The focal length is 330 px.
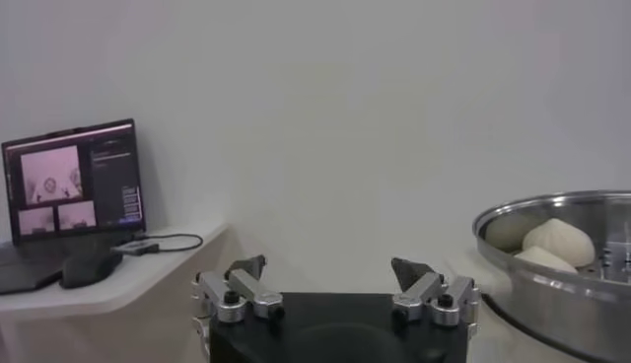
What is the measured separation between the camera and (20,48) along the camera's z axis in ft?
2.522

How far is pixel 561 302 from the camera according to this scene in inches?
10.65

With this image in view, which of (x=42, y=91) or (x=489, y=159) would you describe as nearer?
(x=489, y=159)

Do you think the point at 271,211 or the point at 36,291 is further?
the point at 271,211

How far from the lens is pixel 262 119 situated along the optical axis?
2.302 ft

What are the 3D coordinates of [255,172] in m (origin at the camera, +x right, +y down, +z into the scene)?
(-0.132, -0.032, 0.718)

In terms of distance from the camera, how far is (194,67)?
2.334 ft

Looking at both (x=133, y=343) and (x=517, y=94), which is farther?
(x=133, y=343)

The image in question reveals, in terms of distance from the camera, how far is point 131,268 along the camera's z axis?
1.659 feet

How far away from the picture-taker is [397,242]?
69.1cm

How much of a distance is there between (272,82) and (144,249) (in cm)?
41.0

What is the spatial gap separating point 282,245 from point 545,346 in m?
0.523

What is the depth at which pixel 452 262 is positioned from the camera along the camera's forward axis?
0.379m

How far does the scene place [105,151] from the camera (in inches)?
28.79

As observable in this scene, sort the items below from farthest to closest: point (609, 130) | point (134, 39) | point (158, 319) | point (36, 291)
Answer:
point (158, 319)
point (134, 39)
point (609, 130)
point (36, 291)

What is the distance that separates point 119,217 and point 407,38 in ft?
2.362

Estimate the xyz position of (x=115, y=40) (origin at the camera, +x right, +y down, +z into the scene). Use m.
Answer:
(-0.454, -0.331, 0.732)

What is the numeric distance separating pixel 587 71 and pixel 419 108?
30.6 centimetres

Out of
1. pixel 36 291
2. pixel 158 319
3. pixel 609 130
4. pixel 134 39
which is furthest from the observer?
pixel 158 319

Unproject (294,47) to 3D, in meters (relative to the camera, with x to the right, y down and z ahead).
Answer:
(-0.044, -0.288, 0.675)

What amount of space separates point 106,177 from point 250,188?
12.94 inches

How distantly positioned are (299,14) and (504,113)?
1.495 ft

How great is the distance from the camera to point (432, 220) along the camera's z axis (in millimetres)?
675
